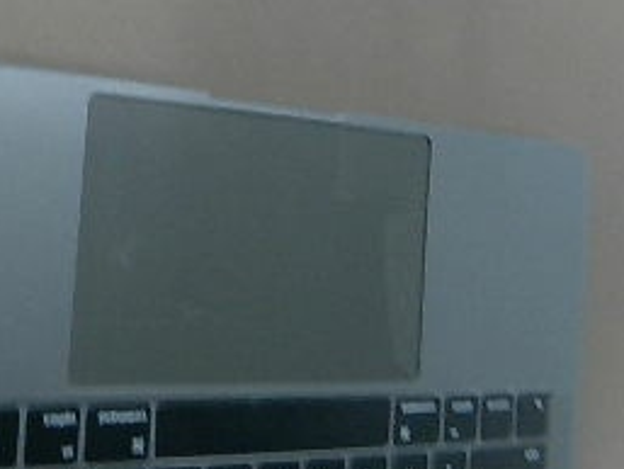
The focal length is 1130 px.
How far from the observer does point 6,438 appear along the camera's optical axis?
312 mm

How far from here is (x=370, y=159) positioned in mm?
391

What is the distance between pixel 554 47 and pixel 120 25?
7.73 inches

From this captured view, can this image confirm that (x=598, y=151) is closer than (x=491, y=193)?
No

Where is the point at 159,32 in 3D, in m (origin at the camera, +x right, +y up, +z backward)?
(-0.047, 0.062, -0.345)

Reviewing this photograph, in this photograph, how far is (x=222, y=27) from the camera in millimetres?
360

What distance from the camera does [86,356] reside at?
326mm

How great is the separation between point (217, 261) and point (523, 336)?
14.2 cm

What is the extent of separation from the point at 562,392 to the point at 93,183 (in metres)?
0.22

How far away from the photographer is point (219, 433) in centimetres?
35.7

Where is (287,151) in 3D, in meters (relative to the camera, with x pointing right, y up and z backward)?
(-0.008, 0.027, -0.369)

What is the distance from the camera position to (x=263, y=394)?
368 mm

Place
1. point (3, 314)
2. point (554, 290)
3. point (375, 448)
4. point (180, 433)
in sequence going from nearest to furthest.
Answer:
point (3, 314) < point (180, 433) < point (375, 448) < point (554, 290)

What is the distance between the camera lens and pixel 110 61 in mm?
335

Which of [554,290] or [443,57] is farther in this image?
[554,290]

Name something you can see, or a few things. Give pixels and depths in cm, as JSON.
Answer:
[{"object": "trackpad", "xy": [246, 261], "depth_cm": 36.1}]

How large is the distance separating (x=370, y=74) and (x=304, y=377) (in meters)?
0.11

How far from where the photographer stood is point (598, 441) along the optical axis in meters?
0.49
